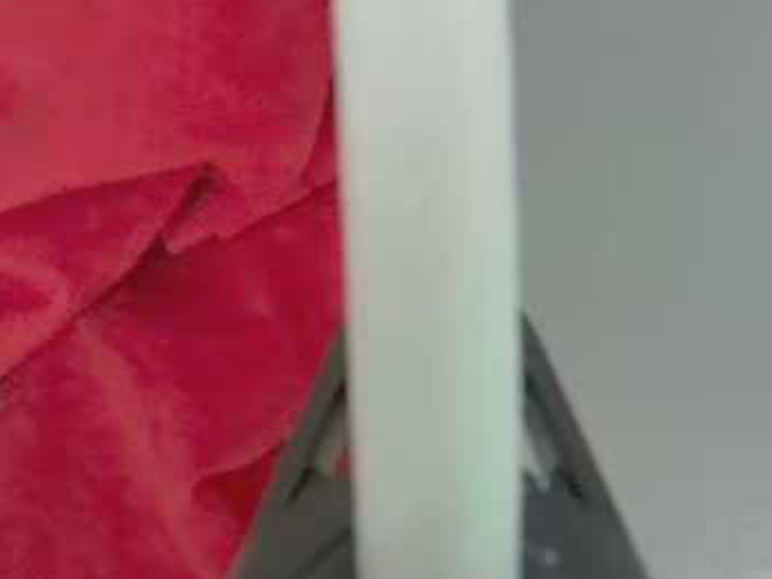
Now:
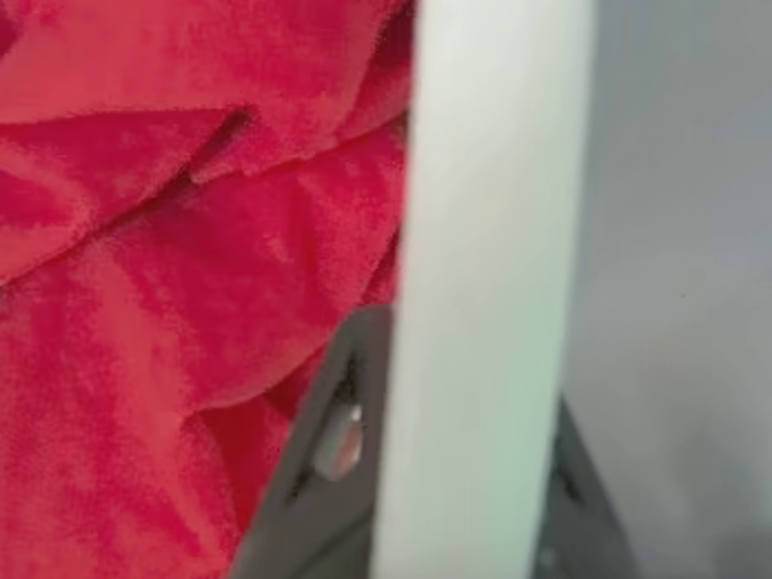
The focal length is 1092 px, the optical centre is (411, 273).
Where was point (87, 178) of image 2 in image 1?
moved
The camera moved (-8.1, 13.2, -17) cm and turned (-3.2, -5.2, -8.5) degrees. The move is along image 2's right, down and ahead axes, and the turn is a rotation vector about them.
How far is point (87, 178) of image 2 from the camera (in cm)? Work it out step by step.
In image 1: it moved, so can't triangulate
Depth ≈ 18.8 cm
